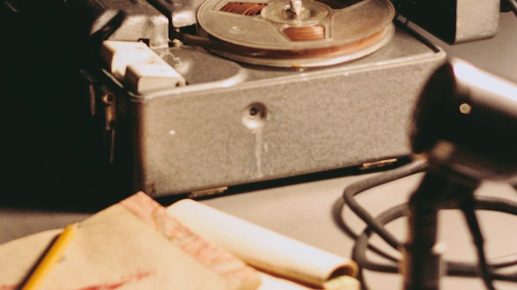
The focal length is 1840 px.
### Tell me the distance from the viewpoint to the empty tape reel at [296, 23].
I'd estimate 126.1 cm.

